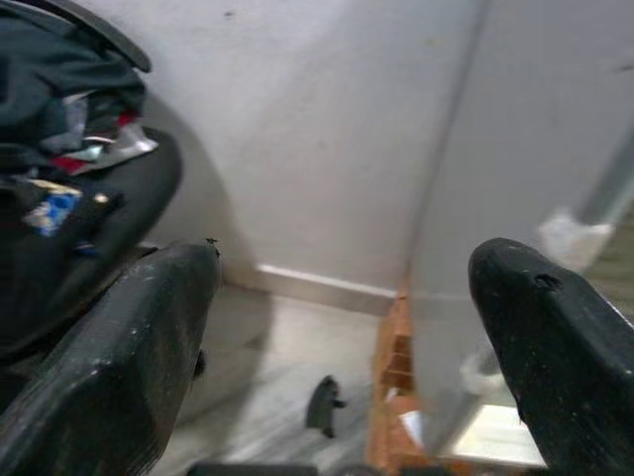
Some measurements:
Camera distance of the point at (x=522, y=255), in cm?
Roughly 8.6 centimetres.
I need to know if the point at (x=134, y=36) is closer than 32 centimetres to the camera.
No.
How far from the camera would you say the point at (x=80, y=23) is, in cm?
Roughly 61.9 centimetres.
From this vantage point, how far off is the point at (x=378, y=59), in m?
Roughly 0.657 metres.
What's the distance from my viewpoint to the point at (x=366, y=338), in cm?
Roughly 96.1 centimetres.
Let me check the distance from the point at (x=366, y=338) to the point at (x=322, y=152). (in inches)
Roughly 17.8 inches.
